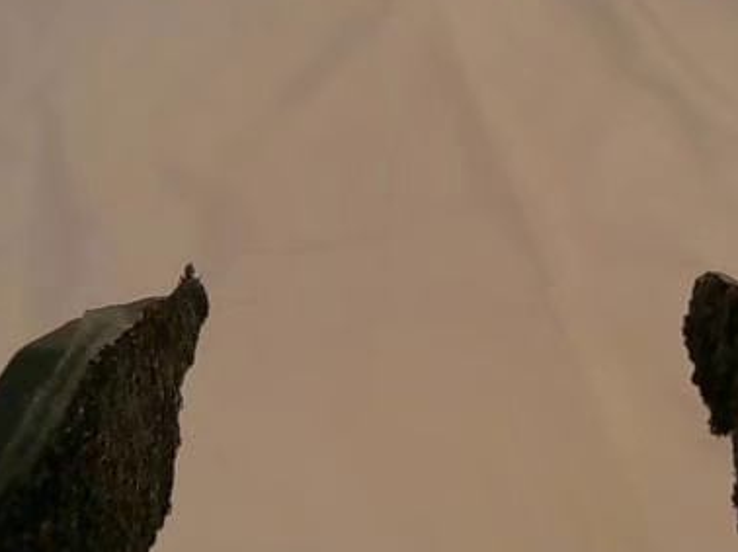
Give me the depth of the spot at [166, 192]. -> ~48.3 centimetres
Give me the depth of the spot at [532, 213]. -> ~46.8 centimetres
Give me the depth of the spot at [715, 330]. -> ~10.2 centimetres
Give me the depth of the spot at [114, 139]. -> ~50.6 centimetres
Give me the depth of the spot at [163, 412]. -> ~9.5 centimetres
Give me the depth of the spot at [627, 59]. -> ~53.5 centimetres
